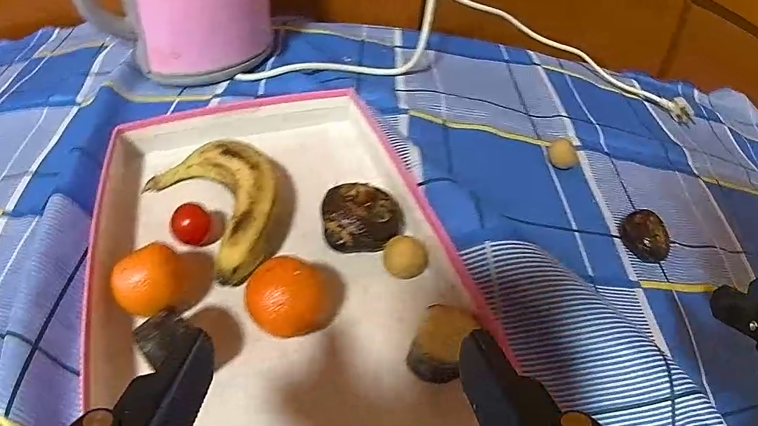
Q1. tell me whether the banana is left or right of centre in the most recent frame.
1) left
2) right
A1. 1

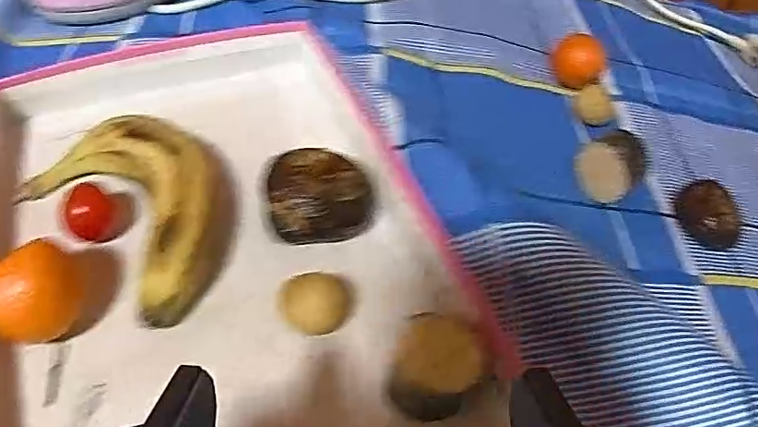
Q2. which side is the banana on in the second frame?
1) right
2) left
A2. 2

